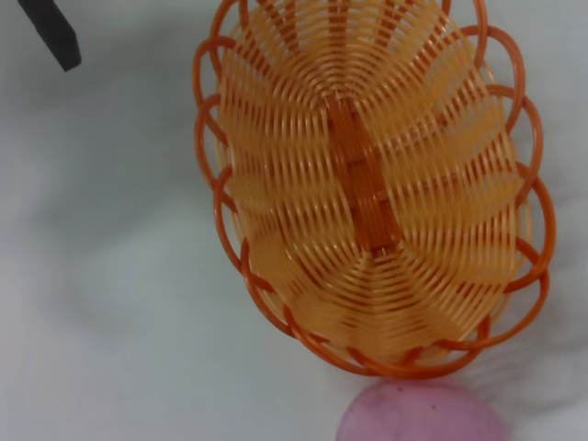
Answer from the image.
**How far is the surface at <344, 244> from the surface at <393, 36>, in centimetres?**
9.5 centimetres.

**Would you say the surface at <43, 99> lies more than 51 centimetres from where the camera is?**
No.

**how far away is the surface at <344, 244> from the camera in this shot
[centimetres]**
22.6 centimetres.

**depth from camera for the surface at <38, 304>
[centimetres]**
23.6 centimetres.

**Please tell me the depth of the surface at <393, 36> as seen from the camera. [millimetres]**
244 millimetres.

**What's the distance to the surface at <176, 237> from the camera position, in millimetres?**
242 millimetres.

